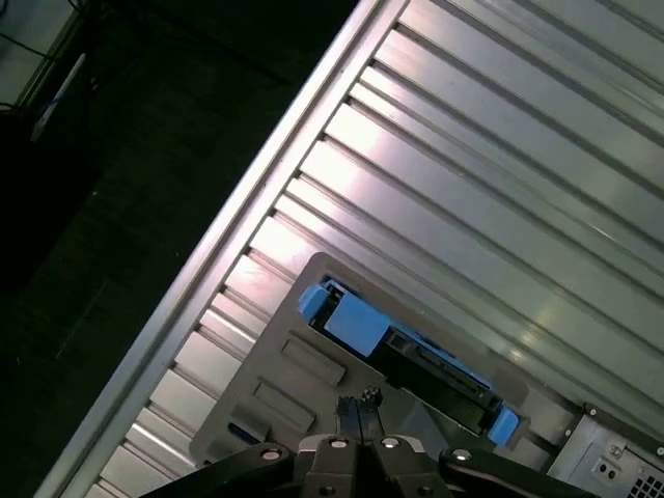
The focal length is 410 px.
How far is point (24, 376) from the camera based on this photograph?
3.823 feet

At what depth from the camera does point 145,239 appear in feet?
3.846

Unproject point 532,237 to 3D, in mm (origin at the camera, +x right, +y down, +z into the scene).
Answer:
(176, -15, 356)

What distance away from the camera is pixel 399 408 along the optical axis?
0.344 m

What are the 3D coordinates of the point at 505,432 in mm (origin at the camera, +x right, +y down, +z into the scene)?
(82, 83, 191)

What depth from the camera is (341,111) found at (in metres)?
0.362

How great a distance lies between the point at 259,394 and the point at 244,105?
102.4 cm

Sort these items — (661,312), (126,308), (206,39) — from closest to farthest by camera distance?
(661,312) → (206,39) → (126,308)

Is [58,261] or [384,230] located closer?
[384,230]

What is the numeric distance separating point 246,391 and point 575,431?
277mm

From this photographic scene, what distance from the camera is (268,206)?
14.15 inches

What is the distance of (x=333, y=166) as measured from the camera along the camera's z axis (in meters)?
0.361

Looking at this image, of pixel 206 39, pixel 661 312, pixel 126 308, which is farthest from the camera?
pixel 126 308

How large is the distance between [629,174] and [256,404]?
376mm

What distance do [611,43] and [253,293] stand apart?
0.382 meters

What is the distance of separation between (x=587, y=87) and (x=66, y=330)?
132.5cm

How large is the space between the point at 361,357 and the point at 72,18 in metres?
1.302

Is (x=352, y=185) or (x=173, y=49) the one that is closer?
(x=352, y=185)

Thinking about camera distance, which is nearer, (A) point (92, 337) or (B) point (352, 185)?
(B) point (352, 185)

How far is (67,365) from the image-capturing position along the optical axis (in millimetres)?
1166

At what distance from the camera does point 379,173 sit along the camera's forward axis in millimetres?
360

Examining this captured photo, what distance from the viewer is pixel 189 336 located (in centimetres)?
35.7

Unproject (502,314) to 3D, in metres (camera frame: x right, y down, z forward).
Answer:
(0.149, 0.052, 0.355)
